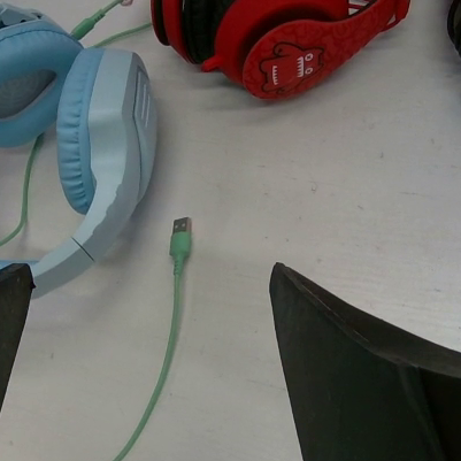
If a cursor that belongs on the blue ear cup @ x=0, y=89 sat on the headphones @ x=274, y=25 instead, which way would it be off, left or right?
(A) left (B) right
B

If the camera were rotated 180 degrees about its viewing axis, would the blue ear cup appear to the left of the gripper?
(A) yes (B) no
B

